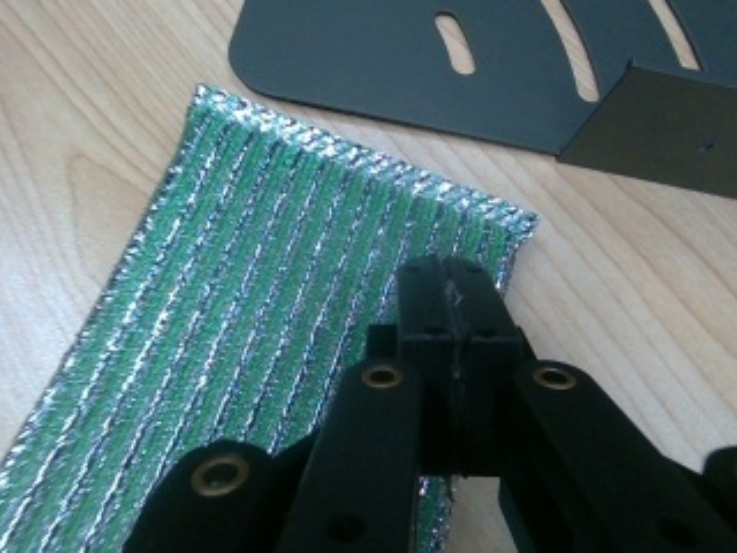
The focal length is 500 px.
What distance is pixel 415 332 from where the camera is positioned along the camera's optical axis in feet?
0.256

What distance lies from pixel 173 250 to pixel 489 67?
109mm

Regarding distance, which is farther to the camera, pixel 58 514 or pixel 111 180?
pixel 111 180

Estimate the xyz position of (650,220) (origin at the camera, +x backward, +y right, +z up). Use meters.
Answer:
(-0.144, 0.084, 0.017)

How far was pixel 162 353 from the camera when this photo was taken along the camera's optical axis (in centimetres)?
11.9

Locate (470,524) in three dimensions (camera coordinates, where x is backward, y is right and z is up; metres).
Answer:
(-0.102, 0.021, -0.051)

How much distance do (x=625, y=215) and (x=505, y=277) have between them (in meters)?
0.048

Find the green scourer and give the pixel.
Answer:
(247, 335)

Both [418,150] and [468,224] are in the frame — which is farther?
[418,150]

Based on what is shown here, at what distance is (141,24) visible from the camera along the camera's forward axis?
0.498 ft

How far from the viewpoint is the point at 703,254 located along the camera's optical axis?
5.59 inches

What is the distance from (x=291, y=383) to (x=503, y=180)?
85mm

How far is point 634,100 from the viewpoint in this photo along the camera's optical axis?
0.392 feet

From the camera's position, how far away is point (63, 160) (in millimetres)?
135

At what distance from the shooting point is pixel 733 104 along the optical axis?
115 millimetres

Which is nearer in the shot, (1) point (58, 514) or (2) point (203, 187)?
(1) point (58, 514)

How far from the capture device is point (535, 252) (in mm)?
137

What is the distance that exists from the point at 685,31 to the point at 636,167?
0.224 ft
